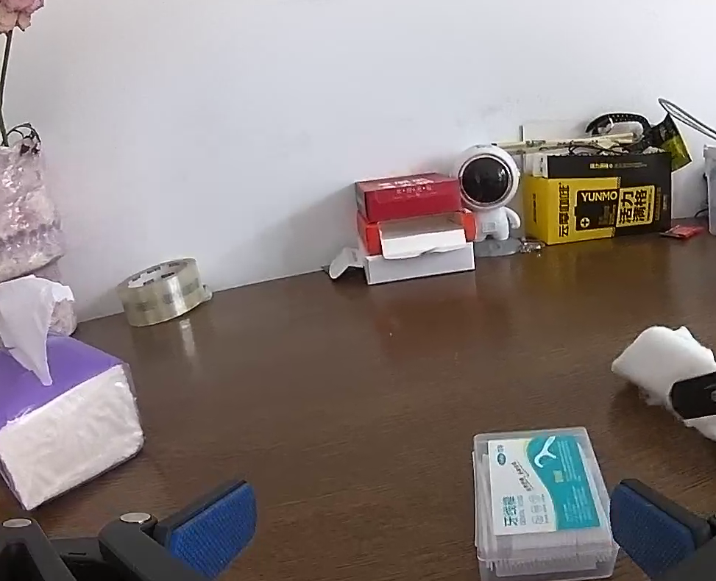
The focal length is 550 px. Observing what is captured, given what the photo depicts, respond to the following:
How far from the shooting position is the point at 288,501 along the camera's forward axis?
26.9cm

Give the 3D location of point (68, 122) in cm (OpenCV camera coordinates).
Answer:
(-36.4, -21.4, 59.1)

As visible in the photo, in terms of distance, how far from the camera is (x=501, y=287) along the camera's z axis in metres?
0.527

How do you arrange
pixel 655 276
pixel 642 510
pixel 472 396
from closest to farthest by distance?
pixel 642 510 → pixel 472 396 → pixel 655 276

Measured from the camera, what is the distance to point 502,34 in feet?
2.077

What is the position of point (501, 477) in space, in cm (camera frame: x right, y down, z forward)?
(6.2, 8.1, 22.2)

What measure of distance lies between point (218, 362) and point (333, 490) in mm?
218

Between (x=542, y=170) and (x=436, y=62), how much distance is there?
19.0 cm

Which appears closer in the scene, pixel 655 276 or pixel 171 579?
pixel 171 579

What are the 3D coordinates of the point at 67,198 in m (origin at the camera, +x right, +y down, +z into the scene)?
(-0.369, -0.122, 0.615)

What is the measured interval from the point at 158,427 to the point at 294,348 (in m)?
0.141

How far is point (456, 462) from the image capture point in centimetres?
28.0

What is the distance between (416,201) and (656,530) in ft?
1.658

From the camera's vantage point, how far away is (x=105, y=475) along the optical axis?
0.313 m

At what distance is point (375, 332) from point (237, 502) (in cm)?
34.7

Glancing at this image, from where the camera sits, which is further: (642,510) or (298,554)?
(298,554)

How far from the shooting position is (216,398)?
0.395 m

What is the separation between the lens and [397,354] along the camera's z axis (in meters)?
0.423

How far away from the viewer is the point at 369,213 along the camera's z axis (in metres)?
0.579

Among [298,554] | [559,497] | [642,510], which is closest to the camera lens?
[642,510]

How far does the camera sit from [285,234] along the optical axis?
67.5cm

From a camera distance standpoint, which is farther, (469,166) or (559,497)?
(469,166)

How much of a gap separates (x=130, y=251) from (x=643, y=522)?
2.156ft
